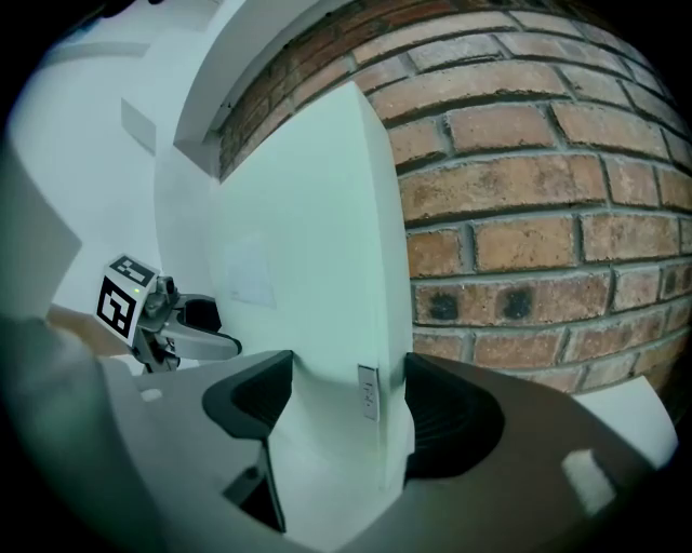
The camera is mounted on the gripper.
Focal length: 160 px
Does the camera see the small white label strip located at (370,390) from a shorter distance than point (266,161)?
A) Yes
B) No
A)
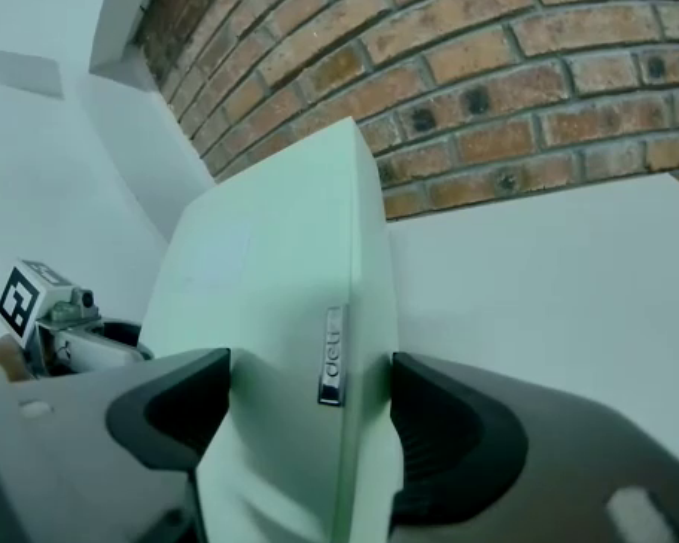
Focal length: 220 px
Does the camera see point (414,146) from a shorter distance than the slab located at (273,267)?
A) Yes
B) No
B)
